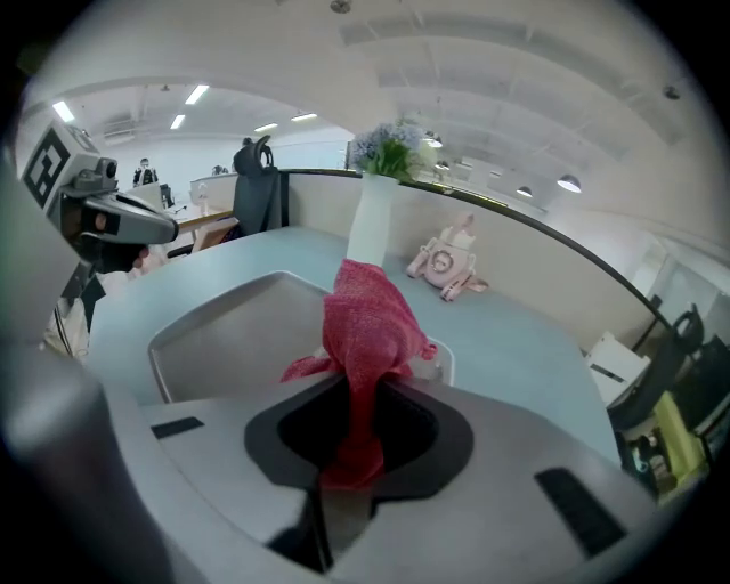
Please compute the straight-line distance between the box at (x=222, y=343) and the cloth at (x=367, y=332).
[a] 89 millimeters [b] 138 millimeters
b

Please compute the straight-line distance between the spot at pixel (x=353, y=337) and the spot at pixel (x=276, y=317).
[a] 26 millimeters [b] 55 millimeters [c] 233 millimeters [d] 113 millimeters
d

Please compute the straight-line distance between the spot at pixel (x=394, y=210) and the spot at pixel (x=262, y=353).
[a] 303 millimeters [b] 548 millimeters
b

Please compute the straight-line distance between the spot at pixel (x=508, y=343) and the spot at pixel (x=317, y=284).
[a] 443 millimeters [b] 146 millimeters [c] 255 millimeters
a

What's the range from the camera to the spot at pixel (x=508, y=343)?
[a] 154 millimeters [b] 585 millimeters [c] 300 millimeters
c

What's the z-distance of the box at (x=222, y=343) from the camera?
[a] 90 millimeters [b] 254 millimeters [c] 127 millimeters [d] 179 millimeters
c

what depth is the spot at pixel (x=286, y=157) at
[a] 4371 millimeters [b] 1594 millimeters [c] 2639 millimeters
a

